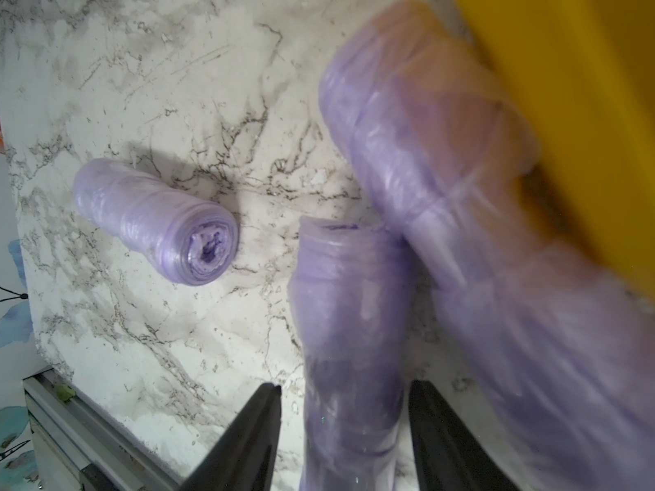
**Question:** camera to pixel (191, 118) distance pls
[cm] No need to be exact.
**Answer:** ~14 cm

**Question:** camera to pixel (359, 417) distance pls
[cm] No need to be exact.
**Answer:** ~8 cm

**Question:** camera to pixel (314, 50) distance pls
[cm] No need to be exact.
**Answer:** ~10 cm

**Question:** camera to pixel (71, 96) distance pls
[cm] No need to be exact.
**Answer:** ~21 cm

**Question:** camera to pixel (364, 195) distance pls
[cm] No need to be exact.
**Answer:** ~10 cm

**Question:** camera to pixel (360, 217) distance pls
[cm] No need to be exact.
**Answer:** ~10 cm

